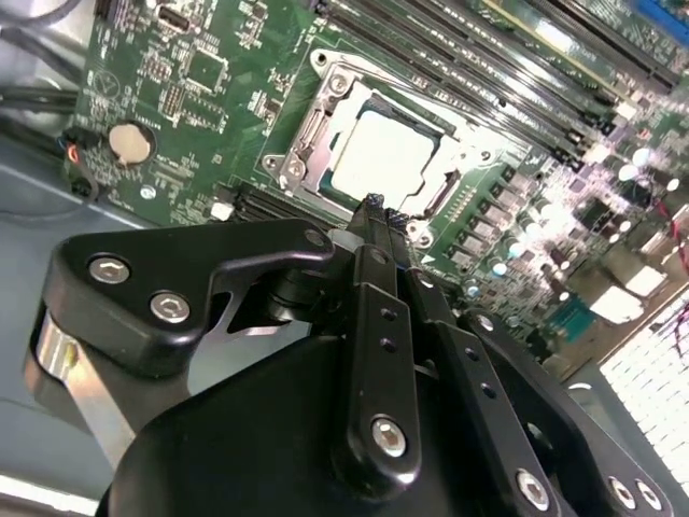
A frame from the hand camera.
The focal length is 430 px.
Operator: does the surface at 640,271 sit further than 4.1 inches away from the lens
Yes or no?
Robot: Yes.
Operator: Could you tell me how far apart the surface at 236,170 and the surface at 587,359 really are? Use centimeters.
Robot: 22.5
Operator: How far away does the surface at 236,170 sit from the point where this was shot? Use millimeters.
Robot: 222
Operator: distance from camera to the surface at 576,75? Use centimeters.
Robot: 19.5
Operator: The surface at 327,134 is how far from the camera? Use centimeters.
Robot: 20.5
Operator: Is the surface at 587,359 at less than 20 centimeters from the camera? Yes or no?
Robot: No.
